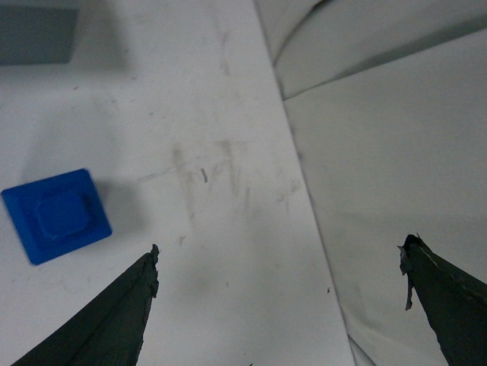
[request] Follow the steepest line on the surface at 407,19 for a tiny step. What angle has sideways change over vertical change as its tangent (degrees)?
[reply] 8°
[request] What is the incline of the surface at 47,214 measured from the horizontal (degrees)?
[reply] 4°
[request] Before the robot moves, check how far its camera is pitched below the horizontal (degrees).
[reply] 55°
